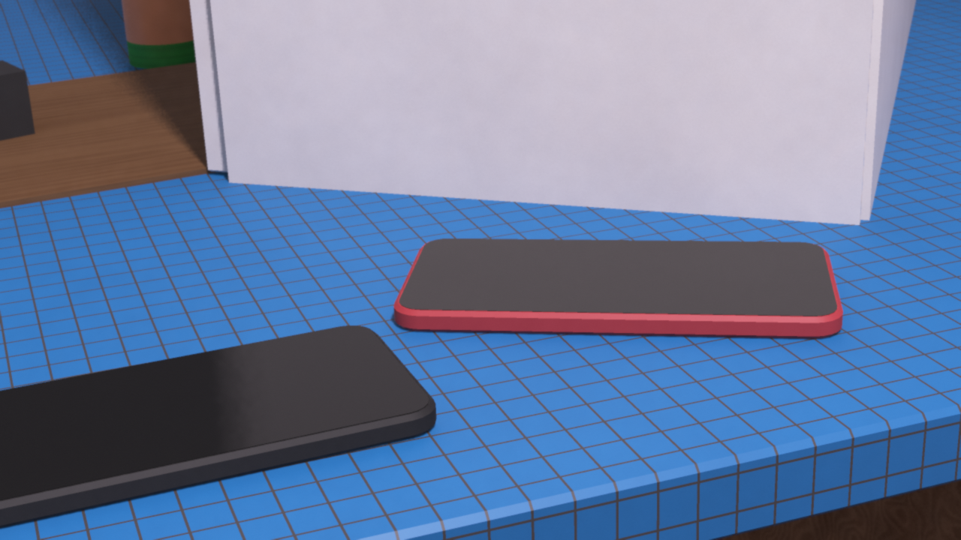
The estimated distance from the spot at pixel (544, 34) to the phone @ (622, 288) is one hundred thirty-eight millimetres.
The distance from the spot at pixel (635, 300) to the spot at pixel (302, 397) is one hundred twenty-nine millimetres.
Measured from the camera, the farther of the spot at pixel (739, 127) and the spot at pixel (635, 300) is the spot at pixel (739, 127).
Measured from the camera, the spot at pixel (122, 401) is four hundred fifty-six millimetres away.
